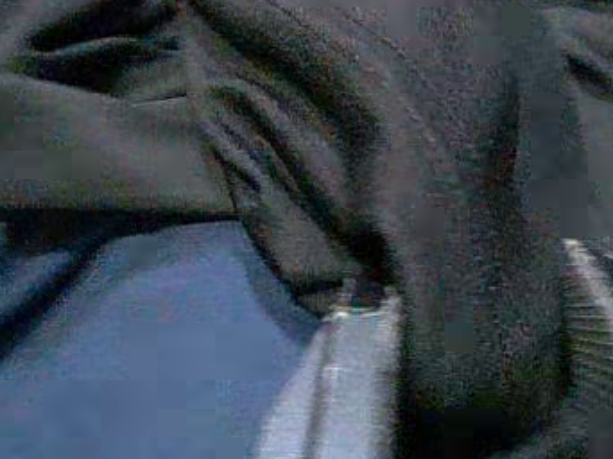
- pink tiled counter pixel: Not in the image.
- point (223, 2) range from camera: 12.0 centimeters.
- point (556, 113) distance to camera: 13.2 centimeters.
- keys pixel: Not in this picture.
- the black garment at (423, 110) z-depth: 9.8 centimeters.
